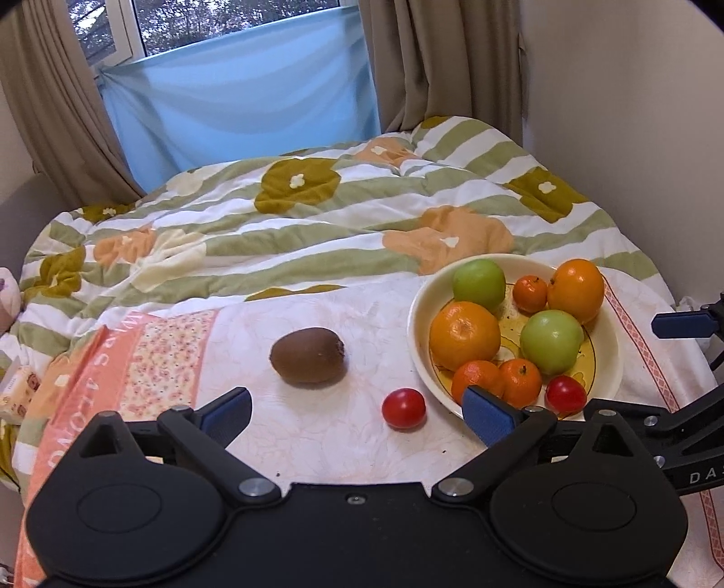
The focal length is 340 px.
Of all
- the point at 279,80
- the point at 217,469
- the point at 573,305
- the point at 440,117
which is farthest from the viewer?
the point at 279,80

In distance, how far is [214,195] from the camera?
97.3 centimetres

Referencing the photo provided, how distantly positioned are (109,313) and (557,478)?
0.959 meters

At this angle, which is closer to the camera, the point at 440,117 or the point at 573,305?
the point at 573,305

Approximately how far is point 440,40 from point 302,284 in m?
0.992

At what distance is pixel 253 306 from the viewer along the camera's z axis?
1.246 ft

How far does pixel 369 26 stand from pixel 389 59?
15.1 cm

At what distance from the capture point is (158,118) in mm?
1109

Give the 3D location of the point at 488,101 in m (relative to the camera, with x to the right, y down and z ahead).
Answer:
(0.545, -0.878, 1.113)

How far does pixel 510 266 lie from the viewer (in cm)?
32.5

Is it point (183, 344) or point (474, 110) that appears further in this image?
point (474, 110)

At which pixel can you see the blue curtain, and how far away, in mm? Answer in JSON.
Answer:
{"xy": [244, 104], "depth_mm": 1164}

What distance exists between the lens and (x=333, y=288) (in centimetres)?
63.7

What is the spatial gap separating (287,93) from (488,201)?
0.987m

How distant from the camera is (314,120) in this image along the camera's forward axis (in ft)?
4.162

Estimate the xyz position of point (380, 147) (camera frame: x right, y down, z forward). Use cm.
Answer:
(8.0, -55.2, 102.5)

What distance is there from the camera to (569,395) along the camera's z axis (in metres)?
0.217

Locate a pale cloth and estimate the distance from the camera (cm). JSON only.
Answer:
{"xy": [326, 434], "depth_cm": 25.9}

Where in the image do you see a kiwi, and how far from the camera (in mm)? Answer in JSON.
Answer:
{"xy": [309, 357], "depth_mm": 279}

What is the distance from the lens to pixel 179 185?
1.087 meters
